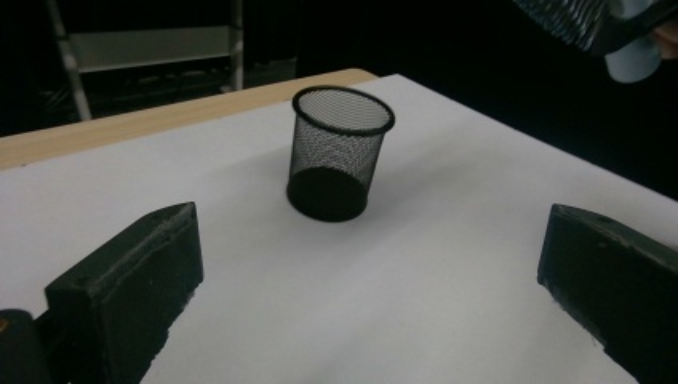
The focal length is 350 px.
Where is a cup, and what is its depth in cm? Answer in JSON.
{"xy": [339, 151], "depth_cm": 28.8}
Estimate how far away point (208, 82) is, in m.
2.023
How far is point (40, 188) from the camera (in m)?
0.303
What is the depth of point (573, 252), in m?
0.080
